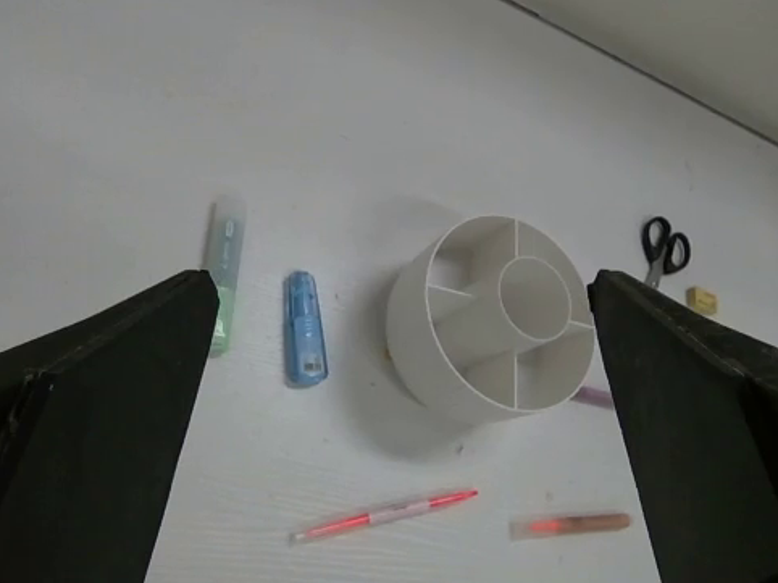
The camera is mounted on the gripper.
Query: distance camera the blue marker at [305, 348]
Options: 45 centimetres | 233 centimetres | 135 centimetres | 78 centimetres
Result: 45 centimetres
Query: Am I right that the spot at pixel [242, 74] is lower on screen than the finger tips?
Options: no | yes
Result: no
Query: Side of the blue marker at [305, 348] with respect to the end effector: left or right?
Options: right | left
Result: left
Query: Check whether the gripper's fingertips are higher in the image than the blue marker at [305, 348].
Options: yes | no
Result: yes
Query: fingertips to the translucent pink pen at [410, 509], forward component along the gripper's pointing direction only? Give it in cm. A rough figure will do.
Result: 4 centimetres
